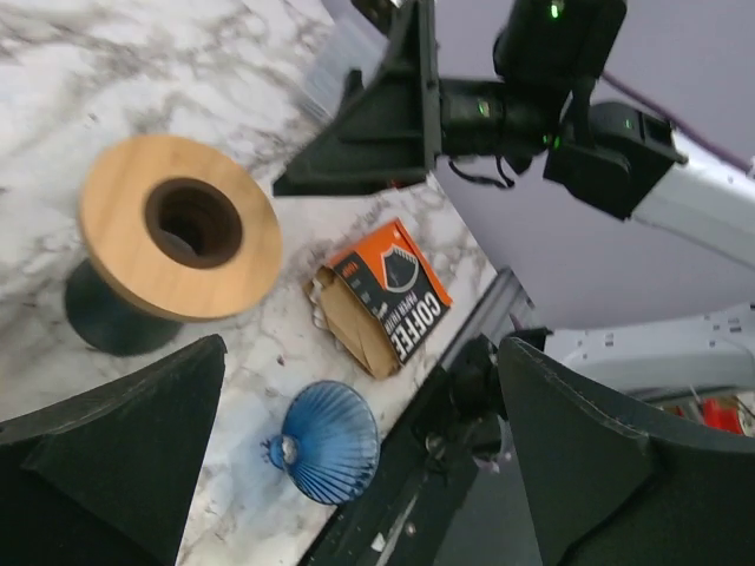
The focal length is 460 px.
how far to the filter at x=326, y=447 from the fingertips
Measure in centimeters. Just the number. 21.8
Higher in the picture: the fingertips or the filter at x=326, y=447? the fingertips
